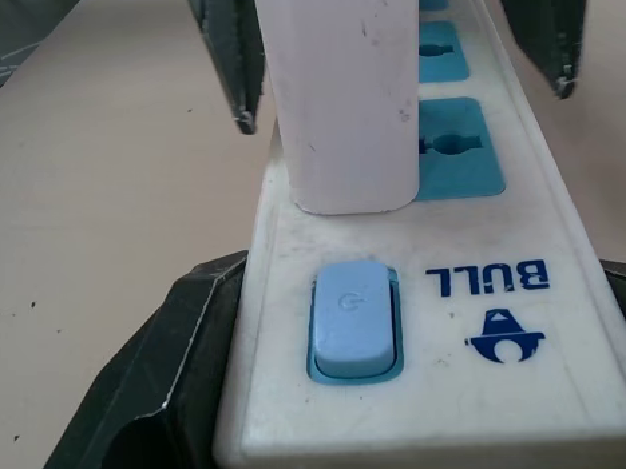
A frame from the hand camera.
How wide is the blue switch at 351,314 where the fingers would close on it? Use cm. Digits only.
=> 1.1
